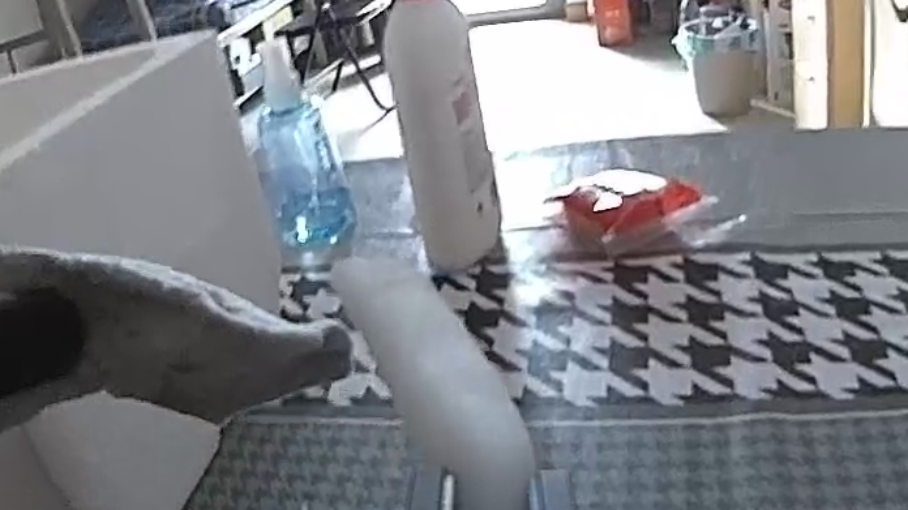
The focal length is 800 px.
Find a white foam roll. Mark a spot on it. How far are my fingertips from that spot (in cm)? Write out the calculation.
Where the fingertips would meet: at (496, 508), depth ≈ 12.9 cm
White foam roll: at (444, 367), depth ≈ 14.5 cm
Forward = object depth - fingertip depth = 14.5 - 12.9 = 1.6 cm
Right of the fingertips ≈ -0.9 cm
Down from the fingertips ≈ -2.2 cm
Straight-line distance = √(forward² + right² + down²) = √(1.6² + (-0.9)² + (-2.2)²) = 2.9 cm
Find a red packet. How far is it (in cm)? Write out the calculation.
Pixel: (626, 204)
Opposite edges: (560, 211), (703, 200)
Size in the image = √((703 - 560)² + (211 - 200)²) = 143 px
Actual size ≈ 7.9 cm
Distance from the camera = focal length × actual size / size in the image = 800 × 7.9 / 143 = 44.2 cm
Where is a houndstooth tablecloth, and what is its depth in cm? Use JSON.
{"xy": [816, 315], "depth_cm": 35.0}
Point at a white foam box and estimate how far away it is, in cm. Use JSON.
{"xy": [176, 184], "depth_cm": 30.2}
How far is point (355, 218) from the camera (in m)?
0.508
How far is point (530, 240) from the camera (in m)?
0.449
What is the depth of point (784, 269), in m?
0.386
